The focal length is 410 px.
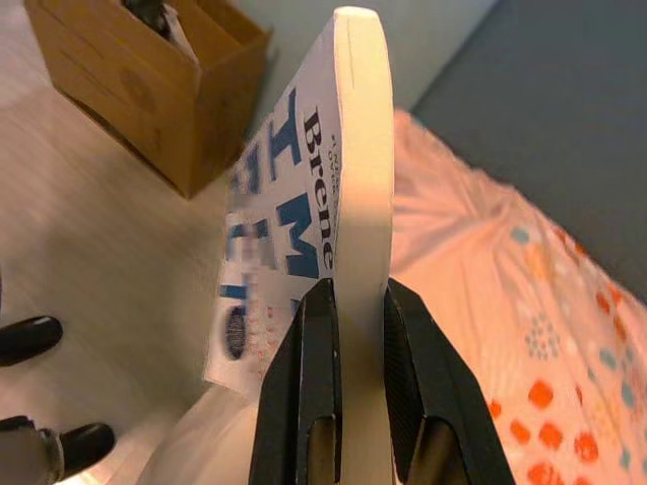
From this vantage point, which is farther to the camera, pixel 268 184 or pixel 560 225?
pixel 560 225

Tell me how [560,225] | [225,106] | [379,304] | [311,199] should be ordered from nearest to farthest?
[379,304] < [311,199] < [560,225] < [225,106]

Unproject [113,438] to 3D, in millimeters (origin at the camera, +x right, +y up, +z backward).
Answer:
(-375, -350, -735)

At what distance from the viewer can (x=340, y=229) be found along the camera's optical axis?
0.334 ft

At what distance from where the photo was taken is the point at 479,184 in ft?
1.906

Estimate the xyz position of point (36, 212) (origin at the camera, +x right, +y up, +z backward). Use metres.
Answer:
(-0.587, 0.062, -0.837)

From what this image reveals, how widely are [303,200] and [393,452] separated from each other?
9.1 centimetres

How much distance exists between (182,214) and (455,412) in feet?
3.111

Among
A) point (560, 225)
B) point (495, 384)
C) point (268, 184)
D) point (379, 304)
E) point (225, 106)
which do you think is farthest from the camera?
point (225, 106)

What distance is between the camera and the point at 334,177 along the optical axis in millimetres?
119

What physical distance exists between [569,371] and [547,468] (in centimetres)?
11.2

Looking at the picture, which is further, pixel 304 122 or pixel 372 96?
pixel 304 122

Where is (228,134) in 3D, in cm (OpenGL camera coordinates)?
(-20.2, 23.0, -87.0)

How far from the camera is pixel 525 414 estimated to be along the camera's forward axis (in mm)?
472

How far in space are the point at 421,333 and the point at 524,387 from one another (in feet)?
1.552

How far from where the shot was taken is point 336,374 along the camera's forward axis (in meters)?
0.072

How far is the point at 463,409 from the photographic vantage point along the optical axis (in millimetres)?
68

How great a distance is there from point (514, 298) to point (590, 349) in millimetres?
121

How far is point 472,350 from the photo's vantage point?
473 mm

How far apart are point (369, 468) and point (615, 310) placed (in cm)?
60.9

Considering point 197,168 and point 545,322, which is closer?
point 545,322

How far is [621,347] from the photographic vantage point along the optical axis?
538 mm

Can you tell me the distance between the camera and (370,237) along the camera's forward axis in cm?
10.1
